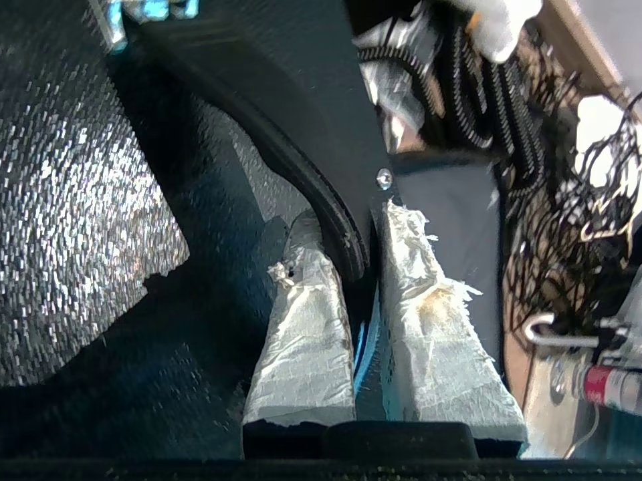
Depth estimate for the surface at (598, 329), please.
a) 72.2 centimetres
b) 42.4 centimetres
a
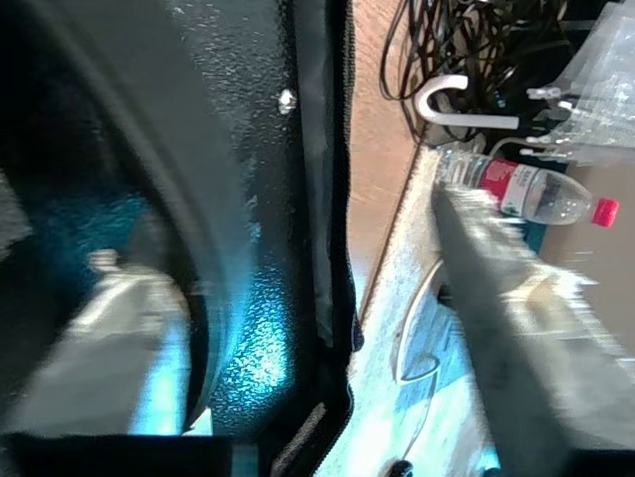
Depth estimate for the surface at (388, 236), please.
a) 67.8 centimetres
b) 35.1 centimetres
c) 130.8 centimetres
a
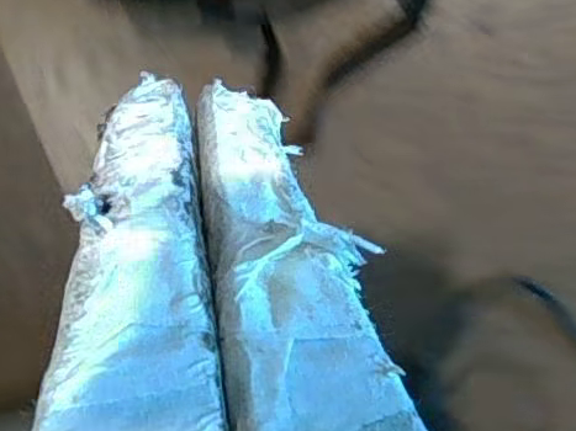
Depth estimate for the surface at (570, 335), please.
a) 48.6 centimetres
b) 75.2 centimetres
b
